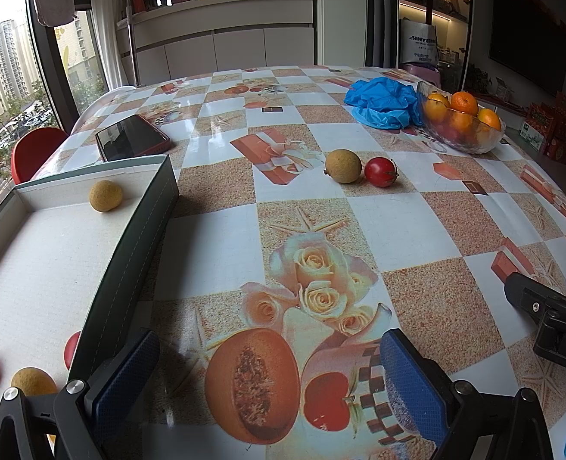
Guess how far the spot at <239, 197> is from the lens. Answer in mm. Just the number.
186
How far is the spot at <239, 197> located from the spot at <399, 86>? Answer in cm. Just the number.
26.7
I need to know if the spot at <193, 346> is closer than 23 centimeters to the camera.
yes
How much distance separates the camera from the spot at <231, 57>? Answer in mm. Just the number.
1300
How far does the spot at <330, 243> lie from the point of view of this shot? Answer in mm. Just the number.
156
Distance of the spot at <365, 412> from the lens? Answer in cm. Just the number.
8.9
